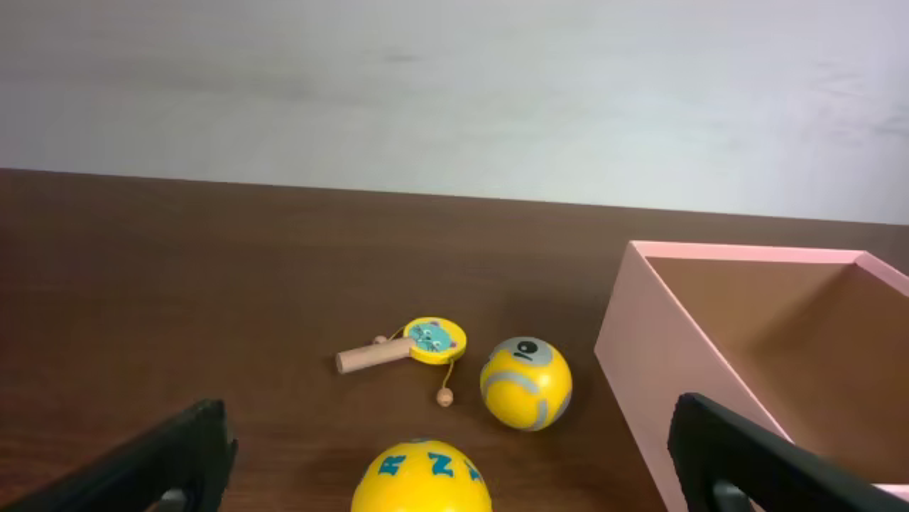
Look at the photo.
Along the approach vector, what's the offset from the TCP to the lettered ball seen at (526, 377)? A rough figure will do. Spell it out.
Fourteen centimetres
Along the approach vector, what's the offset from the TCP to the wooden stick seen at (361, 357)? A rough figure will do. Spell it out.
Nineteen centimetres
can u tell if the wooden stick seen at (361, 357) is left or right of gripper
Left
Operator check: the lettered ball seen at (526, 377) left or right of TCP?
Right
